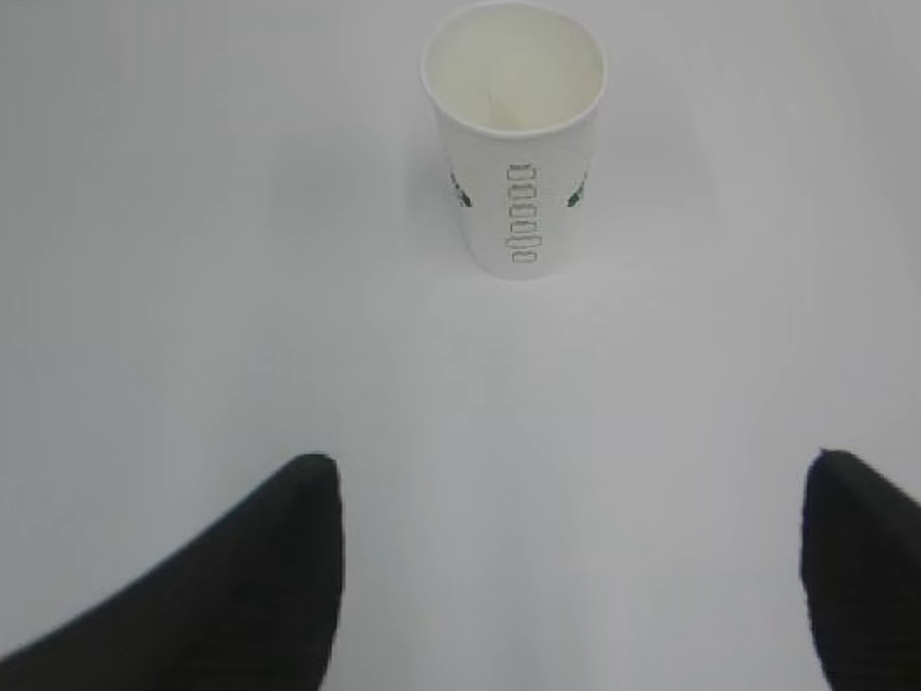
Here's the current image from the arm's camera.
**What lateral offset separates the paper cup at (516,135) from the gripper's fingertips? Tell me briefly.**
2.0 centimeters to the left or so.

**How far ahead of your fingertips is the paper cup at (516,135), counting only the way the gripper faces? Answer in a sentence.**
It's 24.9 centimeters.

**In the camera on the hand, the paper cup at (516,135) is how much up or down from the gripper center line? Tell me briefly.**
Roughly 0.6 centimeters up.

